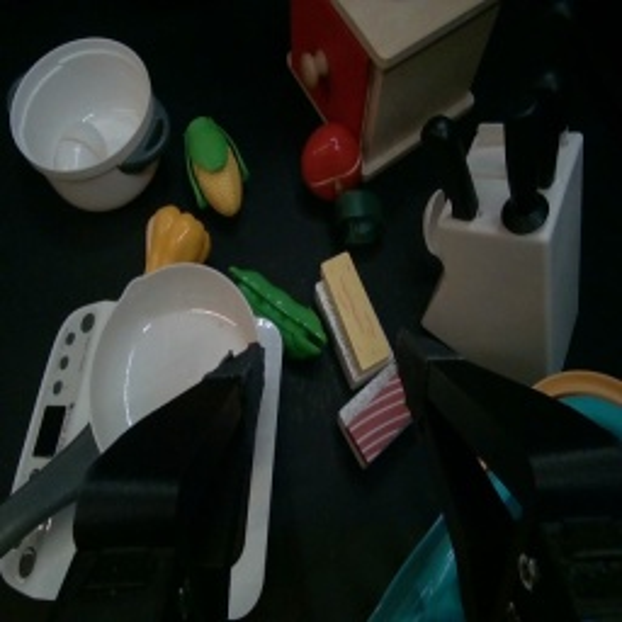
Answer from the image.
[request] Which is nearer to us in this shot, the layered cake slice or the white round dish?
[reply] the layered cake slice
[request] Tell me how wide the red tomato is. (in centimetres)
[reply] about 4.9 cm
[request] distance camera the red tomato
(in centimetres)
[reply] about 33.1 cm
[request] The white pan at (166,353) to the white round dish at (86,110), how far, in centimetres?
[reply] about 22.2 cm
